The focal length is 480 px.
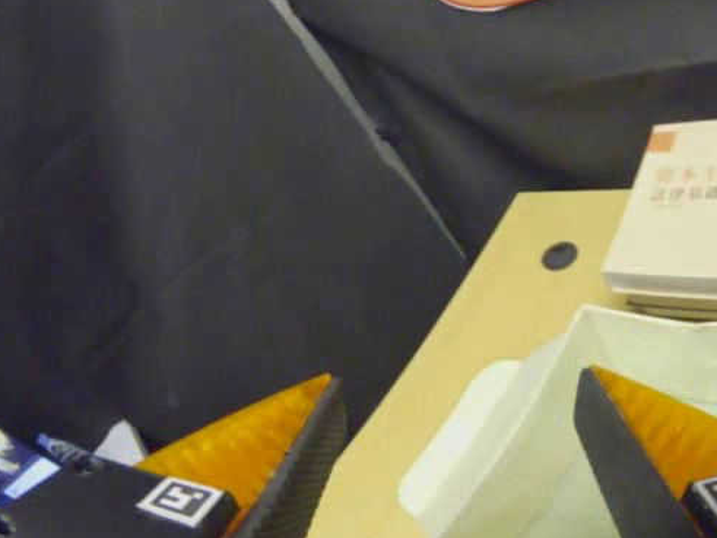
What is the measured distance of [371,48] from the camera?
0.780 metres

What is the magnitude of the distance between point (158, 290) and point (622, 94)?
32.48 inches

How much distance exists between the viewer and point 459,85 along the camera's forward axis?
29.17 inches

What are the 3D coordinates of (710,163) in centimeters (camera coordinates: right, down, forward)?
(38.8, -12.5, 41.5)

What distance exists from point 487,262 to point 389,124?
402 mm

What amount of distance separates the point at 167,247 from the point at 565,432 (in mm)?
675

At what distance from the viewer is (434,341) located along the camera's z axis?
2.193 feet

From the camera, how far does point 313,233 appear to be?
87.1cm

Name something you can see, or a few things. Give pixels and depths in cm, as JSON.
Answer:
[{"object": "wooden table", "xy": [510, 255], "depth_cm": 70.3}, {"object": "storage box", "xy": [671, 357], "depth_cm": 32.3}]

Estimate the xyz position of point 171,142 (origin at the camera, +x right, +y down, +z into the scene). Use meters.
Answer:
(-0.325, -0.229, 0.744)

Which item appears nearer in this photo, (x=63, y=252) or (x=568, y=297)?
(x=568, y=297)

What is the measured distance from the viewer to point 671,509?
0.226 ft

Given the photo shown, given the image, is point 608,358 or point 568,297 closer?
point 608,358

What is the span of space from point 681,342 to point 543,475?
17.0 cm

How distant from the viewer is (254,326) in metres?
0.857

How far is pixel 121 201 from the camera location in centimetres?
73.0

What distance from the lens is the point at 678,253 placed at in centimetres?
37.2

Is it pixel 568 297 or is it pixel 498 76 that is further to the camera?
pixel 498 76
